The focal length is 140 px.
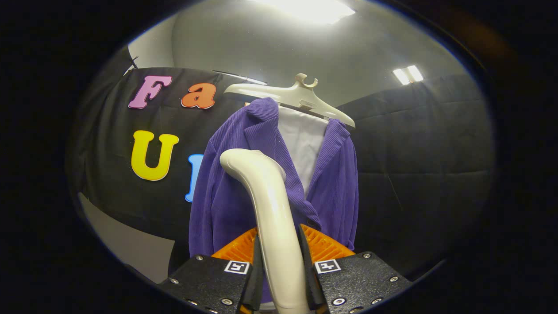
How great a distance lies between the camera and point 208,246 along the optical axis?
17.6 centimetres

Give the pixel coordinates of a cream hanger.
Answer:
(288, 95)

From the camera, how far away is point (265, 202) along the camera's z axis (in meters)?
0.12

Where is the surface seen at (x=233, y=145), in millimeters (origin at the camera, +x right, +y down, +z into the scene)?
(-76, -22, 233)

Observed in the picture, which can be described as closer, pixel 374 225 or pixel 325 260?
pixel 325 260

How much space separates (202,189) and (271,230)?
0.17 m

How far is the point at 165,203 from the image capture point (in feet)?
1.85

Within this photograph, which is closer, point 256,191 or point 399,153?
point 256,191

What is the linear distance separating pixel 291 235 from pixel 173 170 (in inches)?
30.91

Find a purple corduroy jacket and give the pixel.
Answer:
[224,193]

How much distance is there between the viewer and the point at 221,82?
0.83 metres

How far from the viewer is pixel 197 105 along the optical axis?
0.74 metres

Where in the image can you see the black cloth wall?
(428, 144)

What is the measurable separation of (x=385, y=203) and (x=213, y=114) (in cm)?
113.2

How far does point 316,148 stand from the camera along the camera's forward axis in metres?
0.31

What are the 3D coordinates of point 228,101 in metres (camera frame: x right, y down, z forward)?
(-0.328, -0.420, 0.844)

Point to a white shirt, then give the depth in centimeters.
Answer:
[302,144], 30.5 centimeters

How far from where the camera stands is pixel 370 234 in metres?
0.57

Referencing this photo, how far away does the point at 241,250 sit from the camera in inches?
3.28

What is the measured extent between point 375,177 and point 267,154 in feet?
2.33

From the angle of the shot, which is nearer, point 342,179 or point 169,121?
point 342,179

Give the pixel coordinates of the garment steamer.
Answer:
[268, 206]
